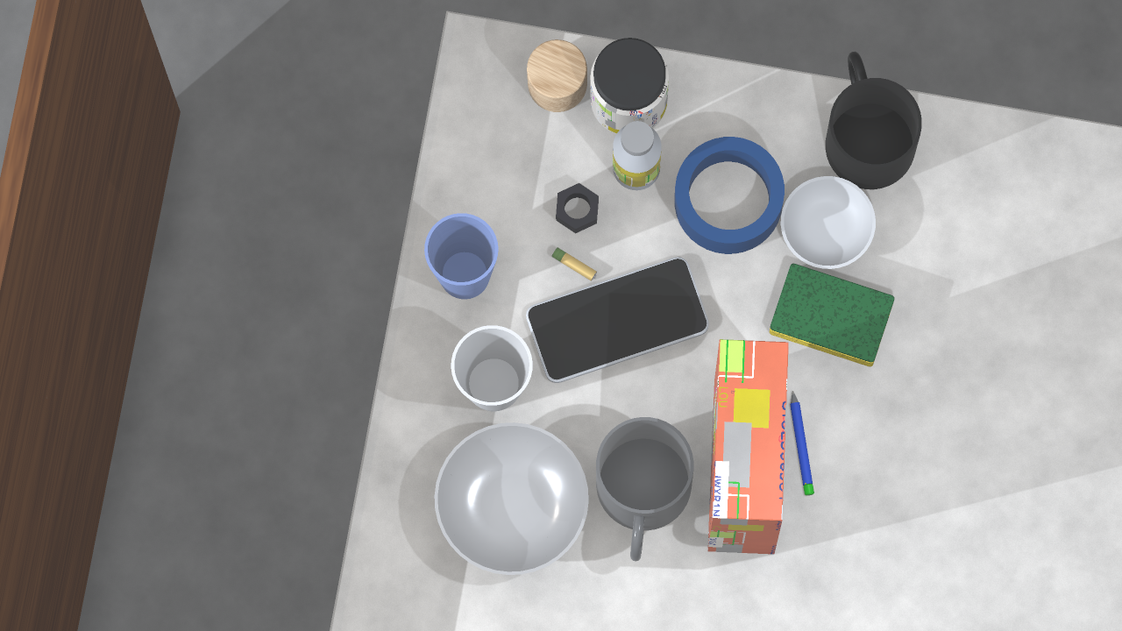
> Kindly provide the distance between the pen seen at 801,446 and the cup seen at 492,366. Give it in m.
0.30
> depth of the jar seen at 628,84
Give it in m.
4.53
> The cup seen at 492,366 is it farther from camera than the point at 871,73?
Nope
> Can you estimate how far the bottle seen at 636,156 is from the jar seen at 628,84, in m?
0.07
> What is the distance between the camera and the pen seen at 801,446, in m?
4.57
